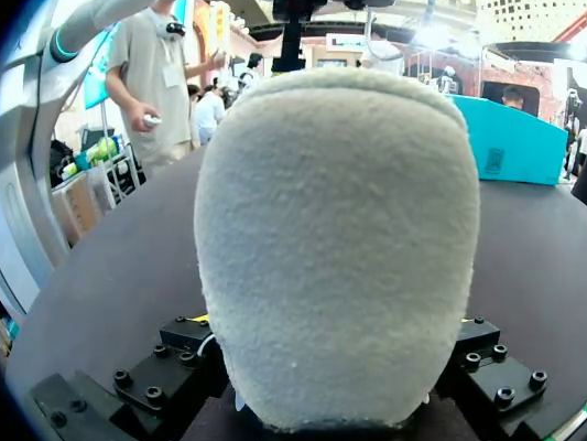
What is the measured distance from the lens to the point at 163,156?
747 millimetres

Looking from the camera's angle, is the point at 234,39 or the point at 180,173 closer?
the point at 180,173

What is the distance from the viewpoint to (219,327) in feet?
0.186

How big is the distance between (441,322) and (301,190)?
0.149 feet

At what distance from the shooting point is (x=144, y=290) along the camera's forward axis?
0.162 m

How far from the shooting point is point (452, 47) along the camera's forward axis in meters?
3.495

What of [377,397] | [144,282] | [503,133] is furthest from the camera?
[503,133]

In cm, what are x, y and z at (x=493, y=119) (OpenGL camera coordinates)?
(31.0, 16.8, -24.0)

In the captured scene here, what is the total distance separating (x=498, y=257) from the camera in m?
0.145

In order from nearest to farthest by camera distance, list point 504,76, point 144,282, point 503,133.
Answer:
1. point 144,282
2. point 503,133
3. point 504,76

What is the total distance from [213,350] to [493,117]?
17.15 inches

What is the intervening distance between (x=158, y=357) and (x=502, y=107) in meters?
0.471

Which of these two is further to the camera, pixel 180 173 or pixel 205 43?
pixel 205 43

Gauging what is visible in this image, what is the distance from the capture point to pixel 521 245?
150 mm

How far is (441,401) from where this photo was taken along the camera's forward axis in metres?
0.070

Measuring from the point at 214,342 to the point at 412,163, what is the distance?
80 millimetres

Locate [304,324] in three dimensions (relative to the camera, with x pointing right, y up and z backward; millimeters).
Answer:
(2, -22, -46)

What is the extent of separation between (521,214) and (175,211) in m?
0.468

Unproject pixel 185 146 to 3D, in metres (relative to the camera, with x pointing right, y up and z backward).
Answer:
(-0.449, 0.298, -0.842)

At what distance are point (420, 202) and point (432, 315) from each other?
2.7 cm

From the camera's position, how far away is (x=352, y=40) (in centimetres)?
466.9

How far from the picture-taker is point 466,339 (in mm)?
54

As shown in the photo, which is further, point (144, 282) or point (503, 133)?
point (503, 133)
